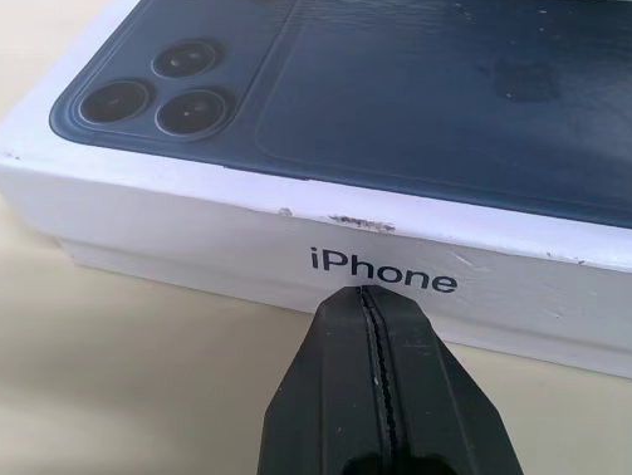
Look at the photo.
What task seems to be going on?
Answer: Handling or opening a phone box
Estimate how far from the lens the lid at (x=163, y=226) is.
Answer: 0.103 m
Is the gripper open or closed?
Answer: The gripper is closed.
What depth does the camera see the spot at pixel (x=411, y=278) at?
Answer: 0.094 m
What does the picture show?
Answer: A black gripper points at the side of a worn white iPhone box with a dark blue phone pictured on top, resting on a pale surface.
